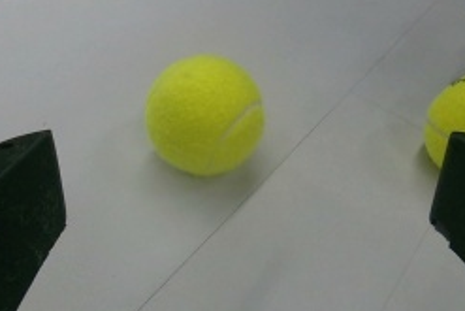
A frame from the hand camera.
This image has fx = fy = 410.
(1) Could you tell me whether the tennis ball at <204, 114> would fit into a gap 2 centimeters wide? Answer in JSON.
Solution: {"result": false}
(2) what is distance of the tennis ball at <204, 114> to the camera
In cm, please. Answer in JSON.
Solution: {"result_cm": 20.1}
